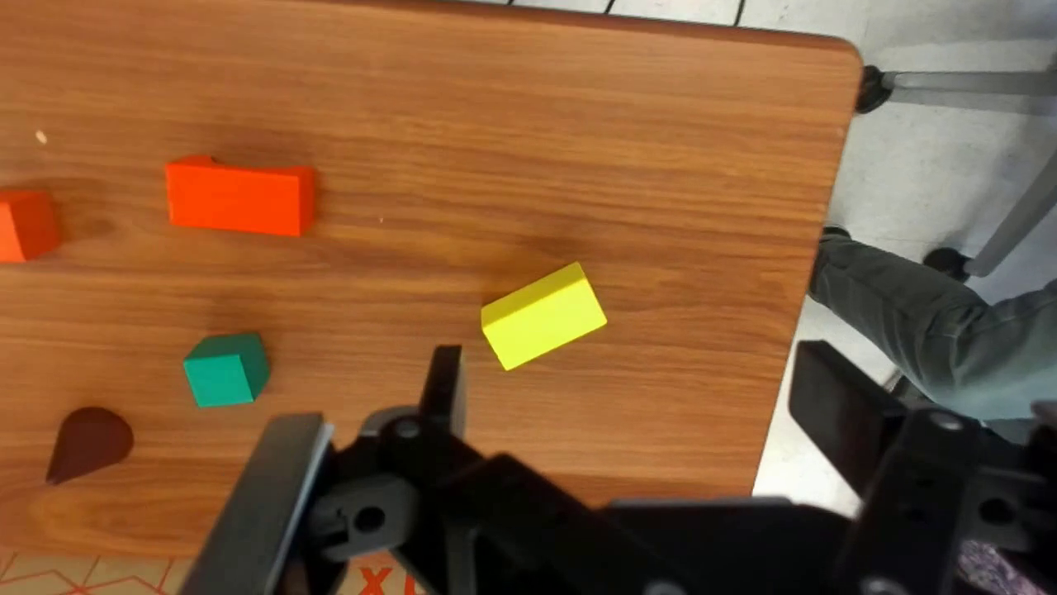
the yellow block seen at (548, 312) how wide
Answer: 3.6 centimetres
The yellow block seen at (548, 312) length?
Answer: 5.9 centimetres
